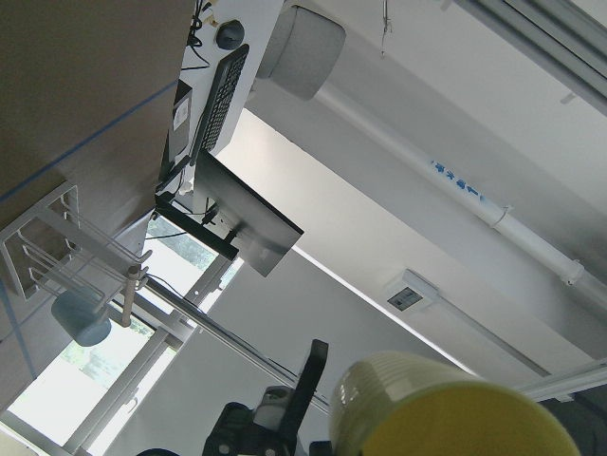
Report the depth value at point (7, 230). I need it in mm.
Point (7, 230) sits about 595 mm away.

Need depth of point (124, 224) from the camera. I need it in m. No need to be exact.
Looks like 1.01 m.

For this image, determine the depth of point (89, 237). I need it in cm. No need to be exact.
63 cm from the camera.

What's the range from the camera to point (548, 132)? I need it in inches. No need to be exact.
About 97 in.

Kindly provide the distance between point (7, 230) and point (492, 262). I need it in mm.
Somewhere around 2433 mm.

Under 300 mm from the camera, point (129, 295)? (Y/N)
N

